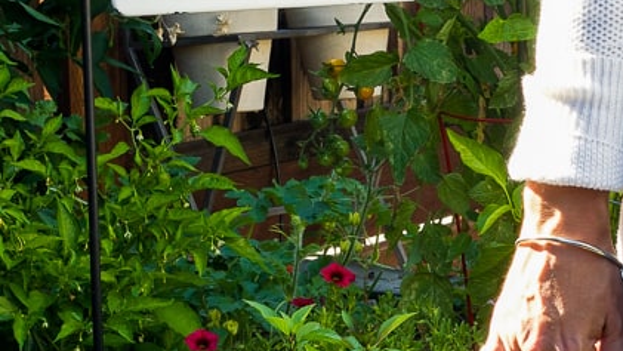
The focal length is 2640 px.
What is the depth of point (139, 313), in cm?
272.1
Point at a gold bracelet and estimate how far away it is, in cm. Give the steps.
Location: (570, 245)
Endpoints: (515, 239), (622, 262)
Apparent size = sqrt((622 - 515)**2 + (262 - 239)**2) = 109 px
Actual size ~ 6.8 cm
Distance from the camera = focal length * actual size / apparent size = 2640 * 6.8 / 109 = 164.7 cm
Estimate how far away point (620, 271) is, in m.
1.665
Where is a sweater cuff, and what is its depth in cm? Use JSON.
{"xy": [583, 122], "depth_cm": 164.3}
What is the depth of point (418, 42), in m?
2.579
